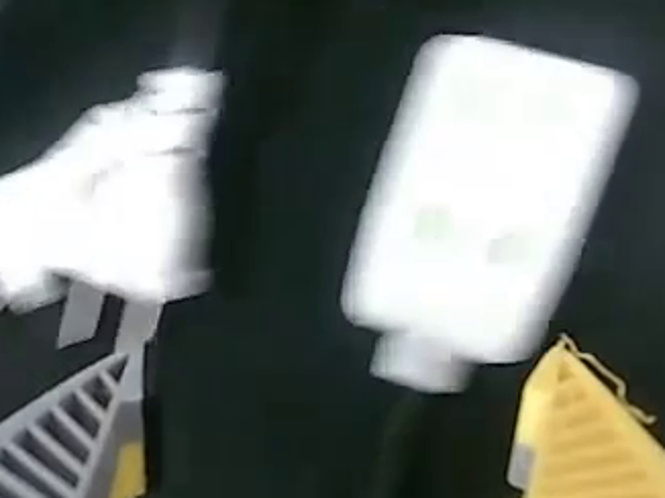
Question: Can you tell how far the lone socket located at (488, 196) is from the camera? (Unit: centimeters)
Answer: Looks like 15.3 cm.

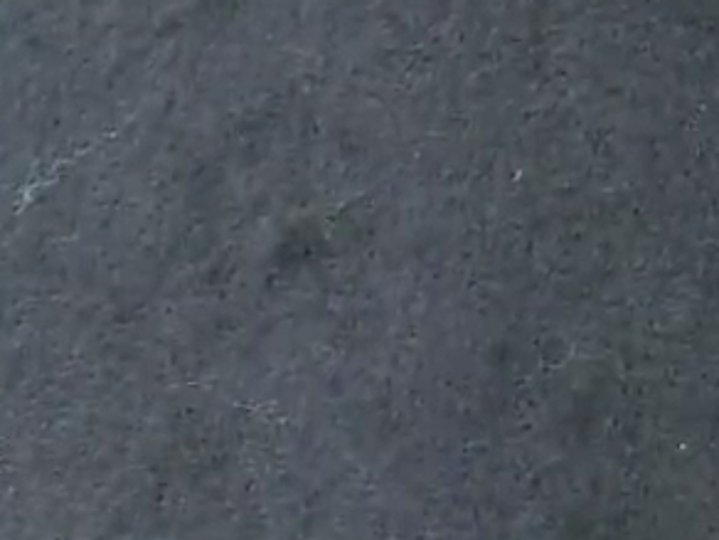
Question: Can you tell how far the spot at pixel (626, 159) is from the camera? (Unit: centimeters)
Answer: Looks like 19.4 cm.

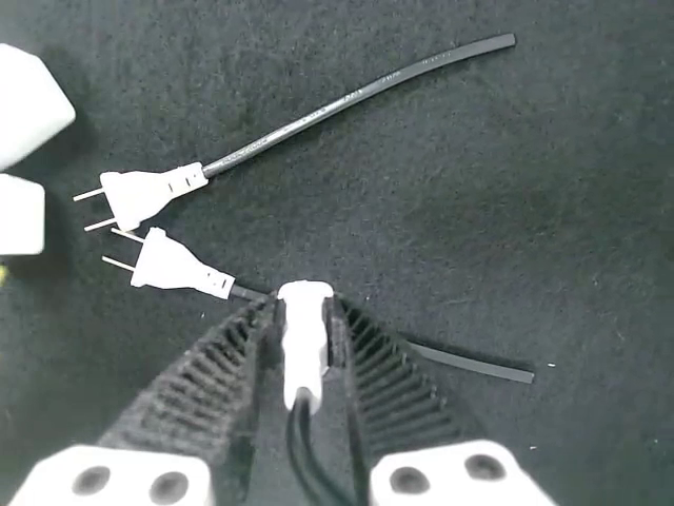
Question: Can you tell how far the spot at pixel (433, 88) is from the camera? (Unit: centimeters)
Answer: Looks like 18.2 cm.

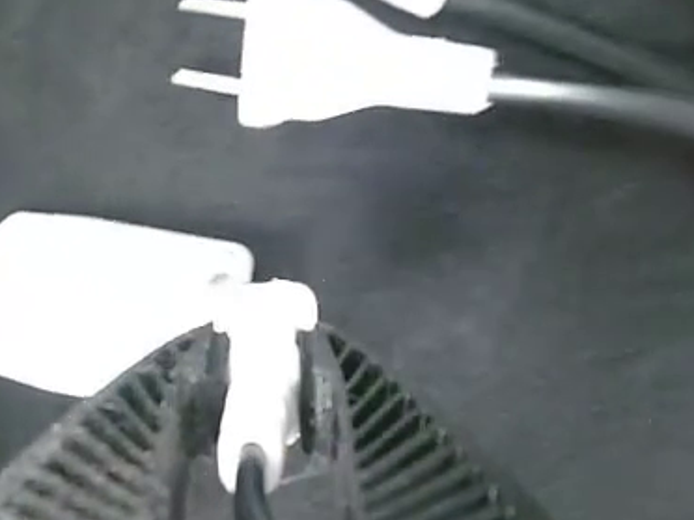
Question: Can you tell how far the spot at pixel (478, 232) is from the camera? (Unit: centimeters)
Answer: Looks like 16.2 cm.

